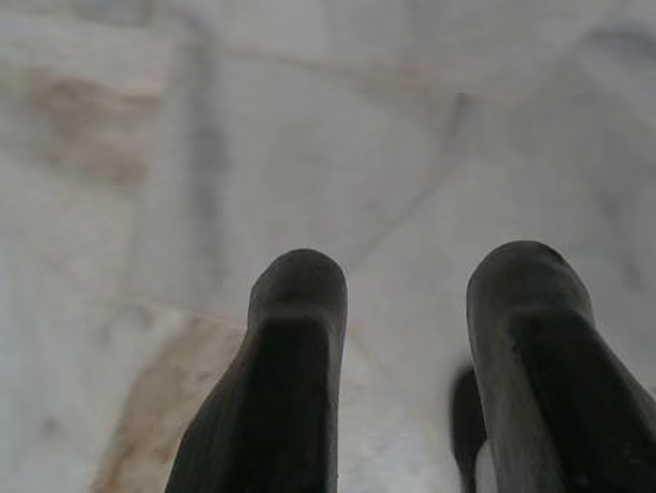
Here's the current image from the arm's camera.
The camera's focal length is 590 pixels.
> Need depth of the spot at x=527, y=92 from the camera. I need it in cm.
About 61.1 cm.
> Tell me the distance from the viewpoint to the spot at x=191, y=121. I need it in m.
About 0.691 m.
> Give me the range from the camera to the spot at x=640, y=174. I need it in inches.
About 23.0 in.
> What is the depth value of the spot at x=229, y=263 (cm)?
About 67.5 cm.
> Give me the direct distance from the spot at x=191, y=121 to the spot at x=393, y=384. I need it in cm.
About 37.2 cm.
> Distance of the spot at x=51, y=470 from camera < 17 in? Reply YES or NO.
NO.
